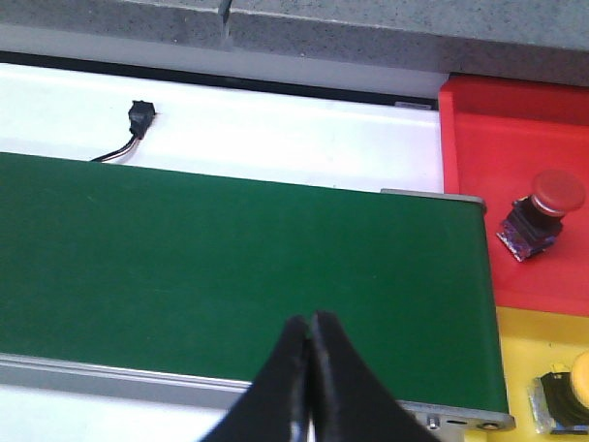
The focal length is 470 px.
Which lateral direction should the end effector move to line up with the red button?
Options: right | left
right
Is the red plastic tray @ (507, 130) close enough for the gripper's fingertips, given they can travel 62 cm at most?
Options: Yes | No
Yes
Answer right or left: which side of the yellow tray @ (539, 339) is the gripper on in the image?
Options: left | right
left
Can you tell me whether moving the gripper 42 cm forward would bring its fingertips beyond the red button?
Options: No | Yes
Yes
